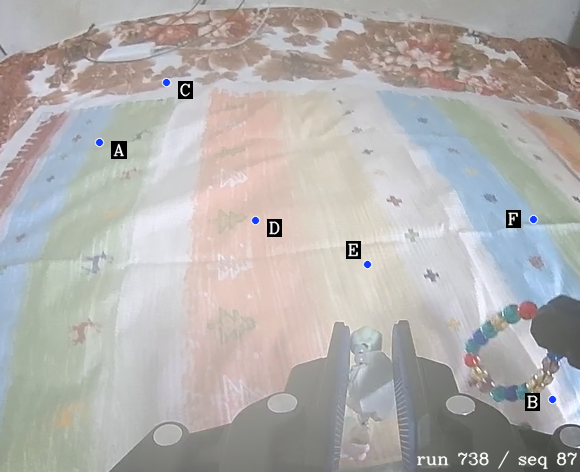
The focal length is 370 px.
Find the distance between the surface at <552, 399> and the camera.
About 23 centimetres.
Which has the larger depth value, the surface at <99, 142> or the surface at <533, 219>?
The surface at <99, 142>.
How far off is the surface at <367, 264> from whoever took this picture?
About 35 centimetres.
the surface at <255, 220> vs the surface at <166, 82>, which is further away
The surface at <166, 82>.
